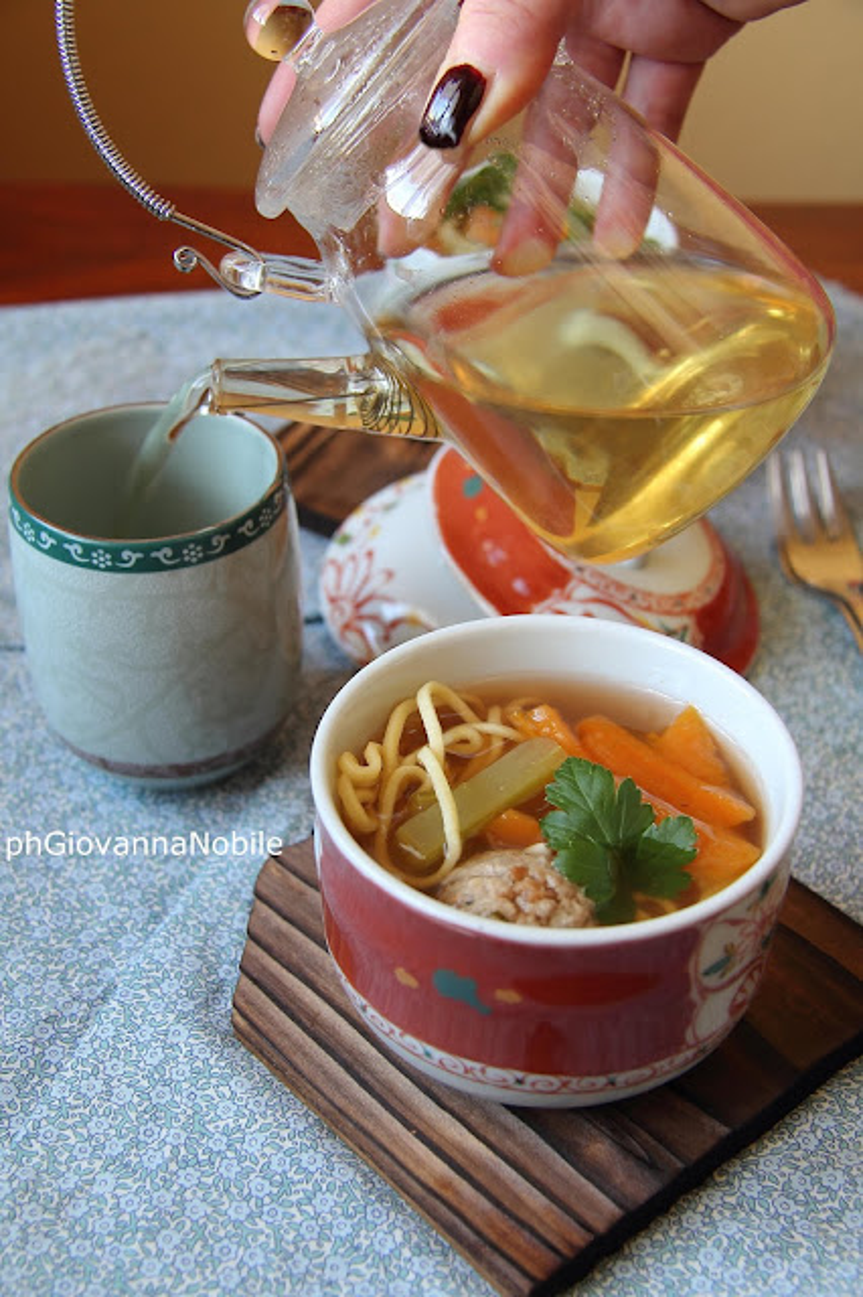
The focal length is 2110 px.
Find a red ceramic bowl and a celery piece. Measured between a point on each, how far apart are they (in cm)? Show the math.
Red ceramic bowl: at (556, 973), depth ≈ 47.1 cm
Celery piece: at (483, 797), depth ≈ 53.5 cm
Offset in the image plane ≈ 3.8 cm
Depth offset = 53.5 - 47.1 = 6.4 cm
Total distance = √(offset in the image plane² + depth offset²) = √(3.8² + 6.4²) = 7.4 cm
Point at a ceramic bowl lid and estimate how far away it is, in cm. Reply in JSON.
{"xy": [515, 572], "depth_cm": 66.5}
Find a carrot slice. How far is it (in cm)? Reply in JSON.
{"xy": [661, 775], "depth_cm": 54.8}
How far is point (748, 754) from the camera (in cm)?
53.4
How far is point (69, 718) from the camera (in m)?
0.62
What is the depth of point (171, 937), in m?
0.58
